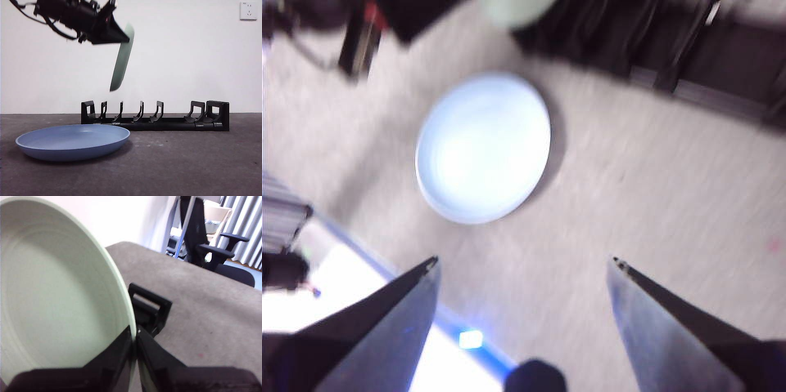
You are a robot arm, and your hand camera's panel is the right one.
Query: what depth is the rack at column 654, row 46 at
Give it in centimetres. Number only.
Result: 43.3
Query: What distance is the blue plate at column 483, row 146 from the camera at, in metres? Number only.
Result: 0.503
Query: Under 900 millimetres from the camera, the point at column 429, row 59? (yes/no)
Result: Yes.
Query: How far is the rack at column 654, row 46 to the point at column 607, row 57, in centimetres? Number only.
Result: 5.5
